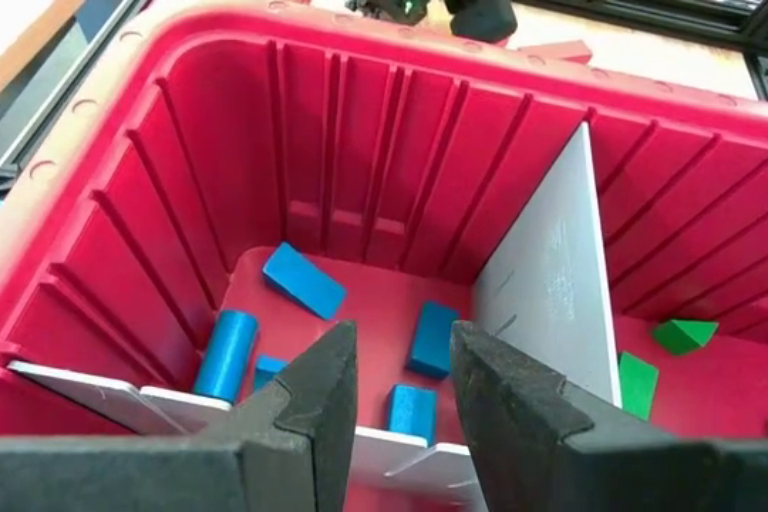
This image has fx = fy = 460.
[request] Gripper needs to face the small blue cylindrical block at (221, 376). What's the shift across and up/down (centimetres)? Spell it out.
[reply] left ten centimetres; down twelve centimetres
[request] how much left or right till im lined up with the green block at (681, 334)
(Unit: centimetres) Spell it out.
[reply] right twenty-four centimetres
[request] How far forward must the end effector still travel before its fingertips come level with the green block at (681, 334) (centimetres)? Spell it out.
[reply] twenty-two centimetres
